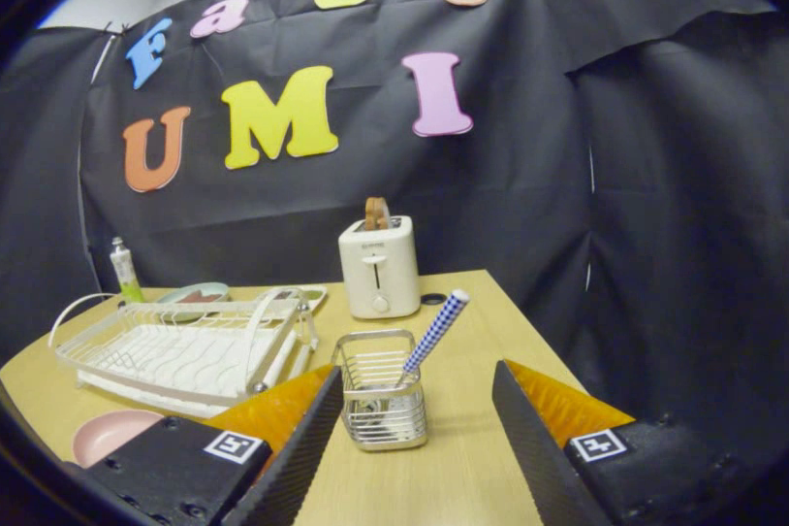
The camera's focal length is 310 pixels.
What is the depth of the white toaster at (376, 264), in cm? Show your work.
Actual size ≈ 12.3 cm
Edge pixels: (342, 269), (416, 259)
Apparent size = √((416 - 342)² + (269 - 259)²) = 75 px
Distance = focal length × actual size / apparent size = 310 × 12.3 / 75 = 50.8 cm
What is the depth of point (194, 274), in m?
0.798
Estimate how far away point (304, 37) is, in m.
0.699
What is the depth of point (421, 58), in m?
0.752
